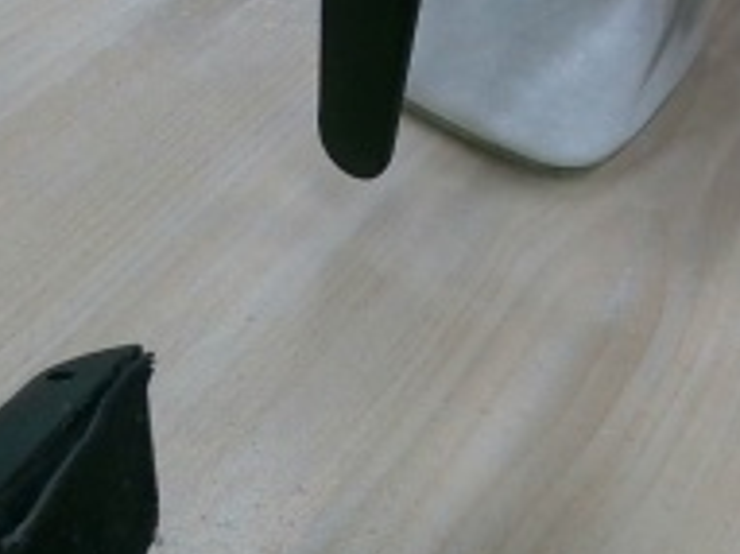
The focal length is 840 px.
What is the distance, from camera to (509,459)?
14.5 cm

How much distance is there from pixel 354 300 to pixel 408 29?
5.4cm

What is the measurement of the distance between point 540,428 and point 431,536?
0.093ft

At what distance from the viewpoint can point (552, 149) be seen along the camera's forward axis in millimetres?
184

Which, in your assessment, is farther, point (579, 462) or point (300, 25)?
point (300, 25)

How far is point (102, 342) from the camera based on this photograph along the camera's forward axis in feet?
0.519

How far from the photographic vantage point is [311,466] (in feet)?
0.470

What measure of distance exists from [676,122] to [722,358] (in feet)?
0.213

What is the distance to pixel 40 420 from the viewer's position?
0.078 m

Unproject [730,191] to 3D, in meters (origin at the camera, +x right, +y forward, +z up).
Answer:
(0.080, 0.184, 0.019)

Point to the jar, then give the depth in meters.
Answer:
(559, 21), 0.169 meters

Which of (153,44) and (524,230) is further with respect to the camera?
(153,44)

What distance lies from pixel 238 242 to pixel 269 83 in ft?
0.157

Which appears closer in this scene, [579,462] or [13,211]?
[579,462]

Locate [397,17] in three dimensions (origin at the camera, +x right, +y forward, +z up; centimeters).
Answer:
(0.4, 13.3, 4.0)

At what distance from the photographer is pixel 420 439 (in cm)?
14.7

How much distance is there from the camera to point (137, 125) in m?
0.192

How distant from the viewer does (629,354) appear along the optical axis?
0.158 meters
